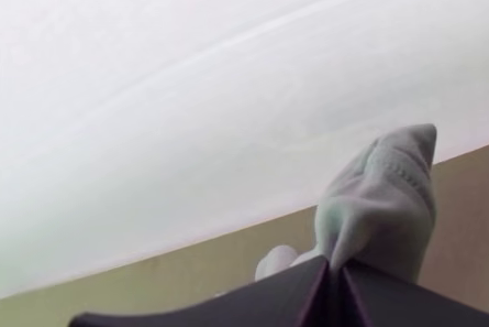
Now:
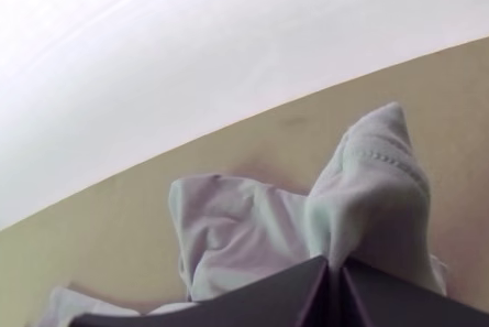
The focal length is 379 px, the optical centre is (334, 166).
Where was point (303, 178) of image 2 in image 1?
hidden
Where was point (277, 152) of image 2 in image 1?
hidden
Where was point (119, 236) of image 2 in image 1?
hidden
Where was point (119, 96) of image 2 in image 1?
[161, 179]
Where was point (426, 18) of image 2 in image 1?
[480, 104]
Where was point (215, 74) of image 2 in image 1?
[264, 162]
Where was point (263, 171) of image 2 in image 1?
hidden
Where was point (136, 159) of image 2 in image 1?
[178, 237]
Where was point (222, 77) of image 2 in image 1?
[271, 165]
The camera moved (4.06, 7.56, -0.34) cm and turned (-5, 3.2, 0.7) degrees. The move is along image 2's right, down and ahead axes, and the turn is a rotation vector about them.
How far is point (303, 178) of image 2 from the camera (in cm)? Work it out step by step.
Same point in image 1: hidden, so can't triangulate
Depth ≈ 39.8 cm
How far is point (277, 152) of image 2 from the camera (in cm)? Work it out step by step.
Same point in image 1: hidden, so can't triangulate
Depth ≈ 43.3 cm
